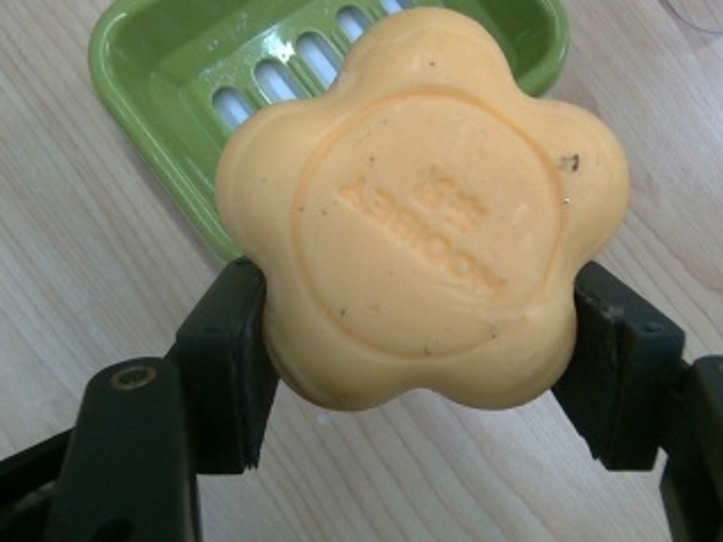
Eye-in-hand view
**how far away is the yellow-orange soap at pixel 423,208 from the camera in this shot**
Approximately 6.8 cm.

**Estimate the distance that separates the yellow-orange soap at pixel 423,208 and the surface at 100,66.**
Approximately 11.4 cm.

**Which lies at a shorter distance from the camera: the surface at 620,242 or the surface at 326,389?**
The surface at 326,389.

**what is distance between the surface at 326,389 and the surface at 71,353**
Approximately 12.5 cm.

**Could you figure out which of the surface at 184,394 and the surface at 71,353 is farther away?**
The surface at 71,353.

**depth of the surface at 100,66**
Approximately 13.5 cm.

